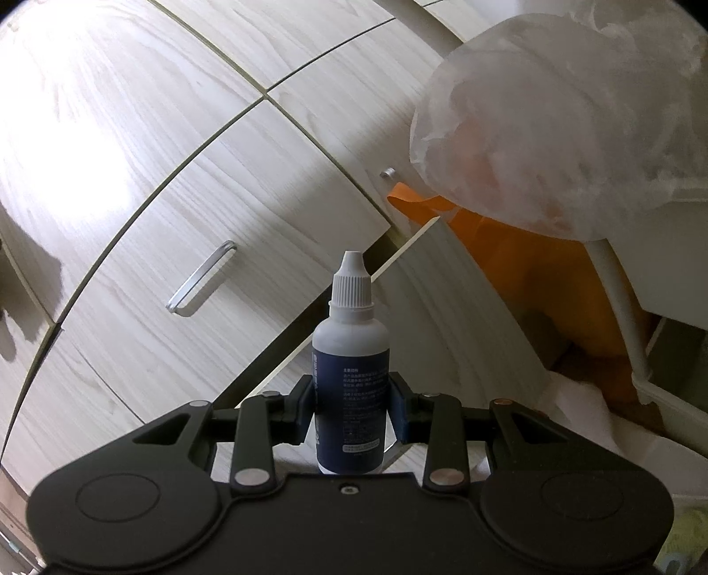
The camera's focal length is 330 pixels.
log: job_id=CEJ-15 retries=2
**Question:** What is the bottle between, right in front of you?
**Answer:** The two gripper fingers.

**Question:** Taking depth into account, what's the distance between the spot at (604, 274) and the metal handle at (198, 276)? Measure in centimeters.
**Answer:** 34.6 centimeters.

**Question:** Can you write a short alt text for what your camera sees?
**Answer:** A robot gripper holds a small white bottle with a dark blue label in front of pale wood-grain cabinets.

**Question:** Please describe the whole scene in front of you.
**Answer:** My dark gripper is at the bottom of the view, with a small white bottle with a dark blue label between its fingers. Behind it are pale wood-grain cabinet fronts, which look tilted from this angle, and one of them seems to be open. On the right there is a translucent plastic bag, something orange and a white rack or frame.

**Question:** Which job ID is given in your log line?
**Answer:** The job ID is CEJ-15.

**Question:** hey which is further back, the small white dropper bottle at (351, 381) or the orange bag at (522, 274)
**Answer:** The orange bag.

**Question:** Quick one: how much further out is the metal handle at (198, 276) than the spot at (402, 418)? Measure in centimeters.
**Answer:** 19.4 centimeters.

